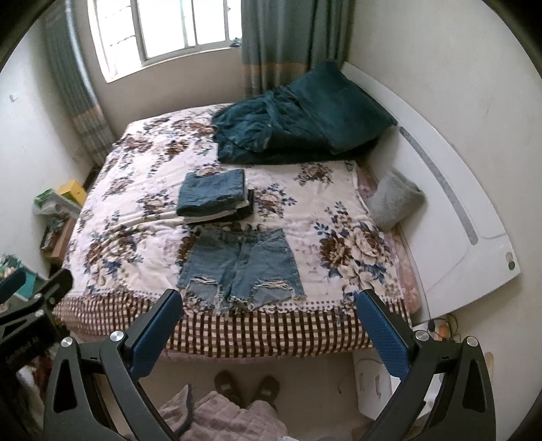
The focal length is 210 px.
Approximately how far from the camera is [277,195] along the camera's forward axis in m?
1.005

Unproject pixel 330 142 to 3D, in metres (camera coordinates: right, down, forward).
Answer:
(0.335, -0.481, 1.046)

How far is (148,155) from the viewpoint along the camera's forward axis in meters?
1.200

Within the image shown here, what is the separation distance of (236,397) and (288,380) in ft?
0.999

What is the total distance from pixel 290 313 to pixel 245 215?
0.468 metres

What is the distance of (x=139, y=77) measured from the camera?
129.7cm

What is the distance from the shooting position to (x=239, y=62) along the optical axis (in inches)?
55.00

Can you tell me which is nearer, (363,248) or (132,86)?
(363,248)

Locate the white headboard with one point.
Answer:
(450, 203)

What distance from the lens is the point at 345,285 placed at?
766 millimetres

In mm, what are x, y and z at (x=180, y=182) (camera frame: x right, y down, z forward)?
(-485, -260, 1050)

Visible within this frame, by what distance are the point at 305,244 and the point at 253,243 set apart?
0.219m

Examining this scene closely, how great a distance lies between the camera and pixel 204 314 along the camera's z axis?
0.691m

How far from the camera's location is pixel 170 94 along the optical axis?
5.040ft

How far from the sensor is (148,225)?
89.5 cm

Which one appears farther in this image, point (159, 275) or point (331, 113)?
point (331, 113)

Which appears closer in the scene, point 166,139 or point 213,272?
point 213,272

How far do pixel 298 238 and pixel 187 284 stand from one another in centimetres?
49.3
